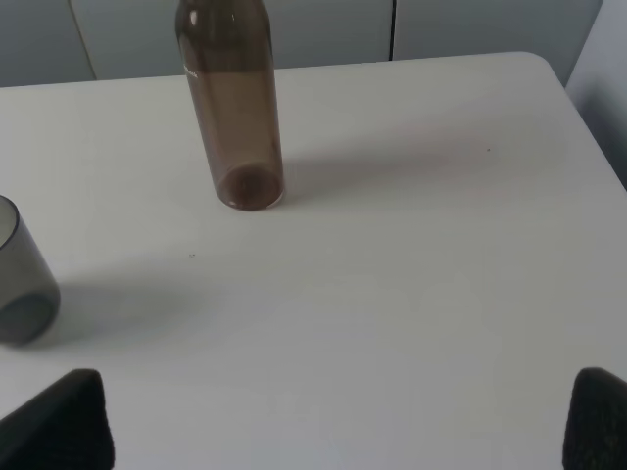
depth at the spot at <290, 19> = 29.1 inches
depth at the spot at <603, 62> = 29.7 inches
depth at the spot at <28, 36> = 28.8 inches
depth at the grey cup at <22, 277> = 15.3 inches
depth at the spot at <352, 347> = 16.8 inches
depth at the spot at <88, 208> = 20.5 inches
